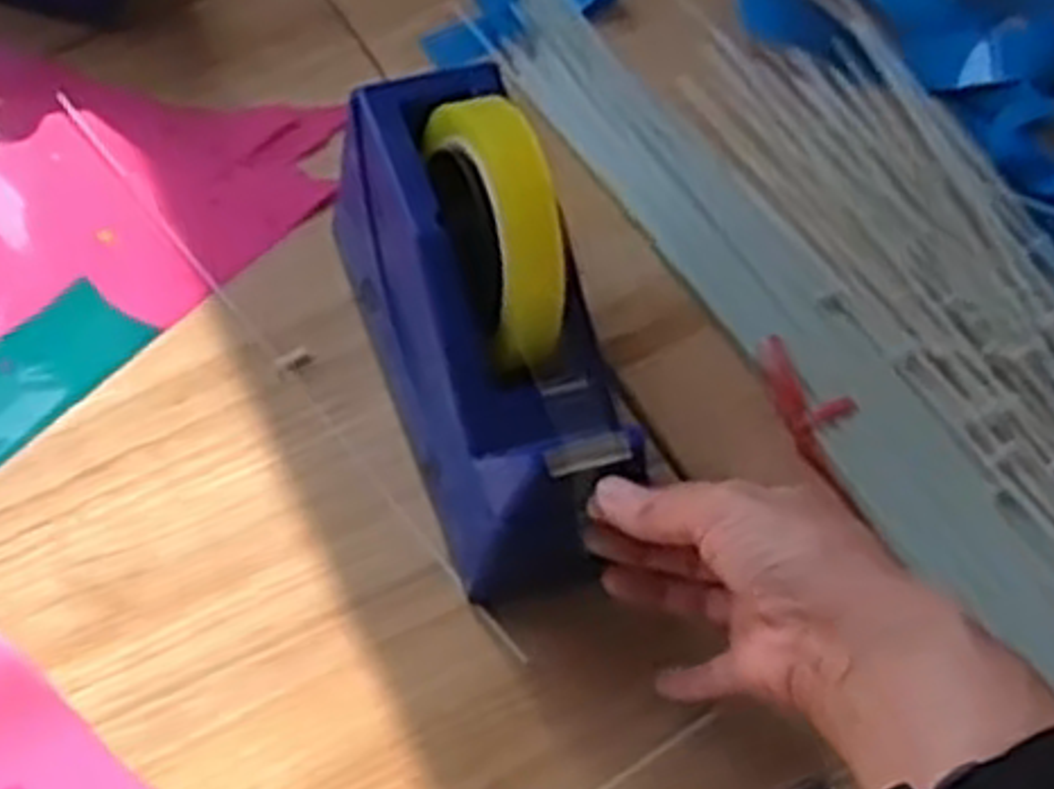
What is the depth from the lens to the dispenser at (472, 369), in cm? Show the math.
Edge pixels: (398, 79), (575, 585)
Physical size across the line of sight ≈ 21.6 cm
Size in pixels = √((575 - 398)² + (585 - 79)²) = 536 px
Focal length ≈ 1450 px
Depth = focal length · physical size / size in pixels = 1450 · 21.6 / 536 = 58.4 cm
